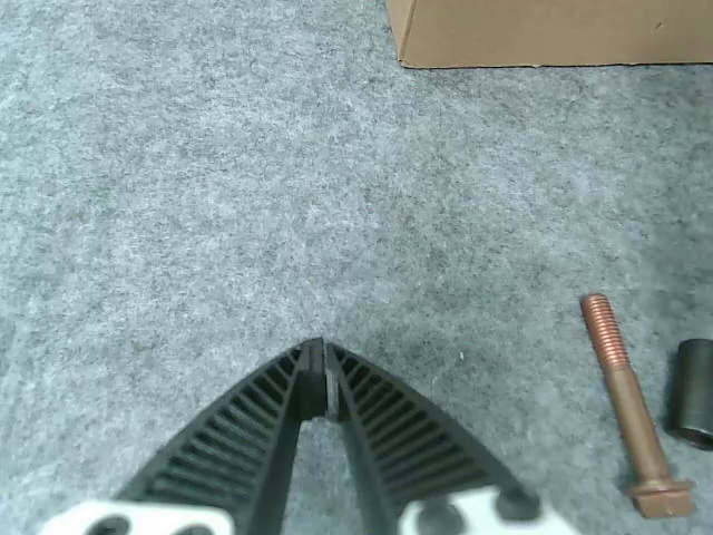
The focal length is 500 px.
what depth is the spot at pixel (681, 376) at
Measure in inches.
6.9 inches
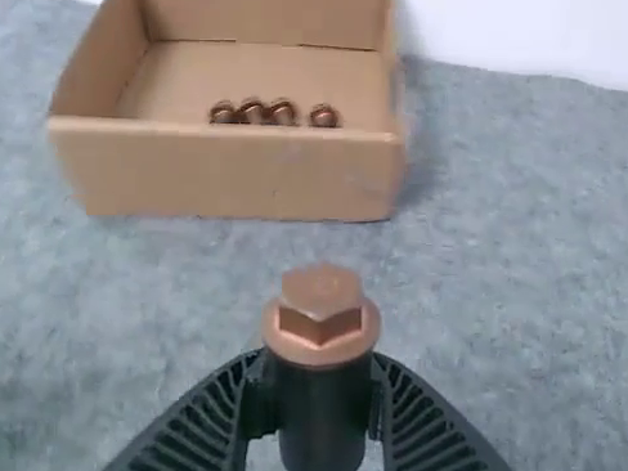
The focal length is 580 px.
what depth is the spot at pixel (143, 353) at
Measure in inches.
12.0 inches
